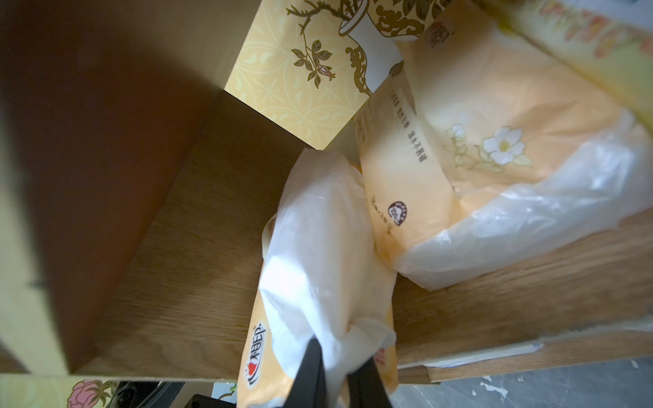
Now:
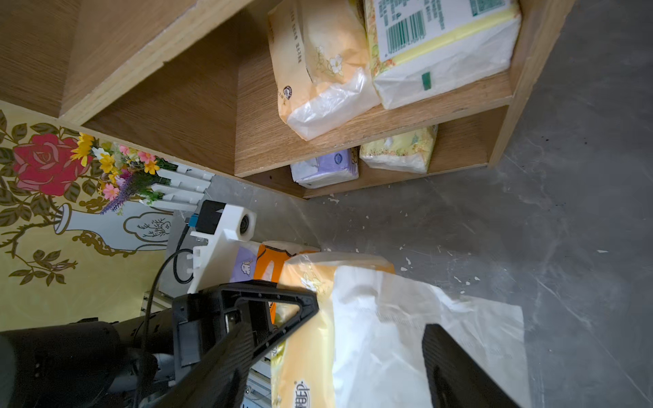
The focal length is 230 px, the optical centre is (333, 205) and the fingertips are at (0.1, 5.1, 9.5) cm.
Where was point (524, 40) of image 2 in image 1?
out of view
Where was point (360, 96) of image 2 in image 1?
[614, 203]
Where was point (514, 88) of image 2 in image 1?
out of view
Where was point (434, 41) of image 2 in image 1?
out of view
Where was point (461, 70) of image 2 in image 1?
out of view
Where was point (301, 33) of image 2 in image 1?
[416, 115]
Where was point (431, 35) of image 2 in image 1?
out of view
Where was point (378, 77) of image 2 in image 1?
out of view
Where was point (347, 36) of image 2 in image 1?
[522, 86]
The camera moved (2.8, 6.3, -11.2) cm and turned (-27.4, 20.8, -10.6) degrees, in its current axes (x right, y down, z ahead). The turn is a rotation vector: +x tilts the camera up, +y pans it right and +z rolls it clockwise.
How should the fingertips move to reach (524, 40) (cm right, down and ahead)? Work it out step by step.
In image 1: out of view, so can't triangulate
Depth ≈ 14.3 cm
Right of the camera ≈ 11.9 cm
Down from the camera ≈ -9.6 cm
From the fingertips = (right, down, depth) − fingertips = (11.9, -9.6, 14.3) − (0.1, 5.1, 9.5) = (11.8, -14.7, 4.8) cm
Between the fingers? no
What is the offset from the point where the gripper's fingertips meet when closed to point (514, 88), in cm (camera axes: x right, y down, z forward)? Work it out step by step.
In image 1: out of view, so can't triangulate
Depth ≈ 17.1 cm
Right of the camera ≈ 13.5 cm
Down from the camera ≈ -8.2 cm
From the fingertips = (right, down, depth) − fingertips = (13.5, -8.2, 17.1) − (0.1, 5.1, 9.5) = (13.4, -13.3, 7.6) cm
Between the fingers? no
